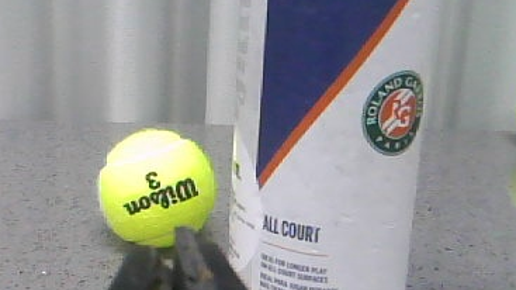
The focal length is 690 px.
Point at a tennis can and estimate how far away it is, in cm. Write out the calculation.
Pixel: (340, 107)
Opposite edges: (236, 88), (423, 108)
Span in pixels = sqrt((423 - 236)**2 + (108 - 88)**2) = 188 px
Actual span ~ 6.9 cm
Depth = focal length * actual span / span in pixels = 690 * 6.9 / 188 = 25.3 cm
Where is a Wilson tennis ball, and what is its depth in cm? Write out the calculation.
Pixel: (156, 189)
Opposite edges: (97, 187), (217, 187)
Span in pixels = 217 - 97 = 120 px
Actual span ~ 6.8 cm
Depth = focal length * actual span / span in pixels = 690 * 6.8 / 120 = 39.1 cm
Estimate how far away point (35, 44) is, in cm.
68.6
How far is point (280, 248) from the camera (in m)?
0.261
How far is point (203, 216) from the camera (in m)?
0.391
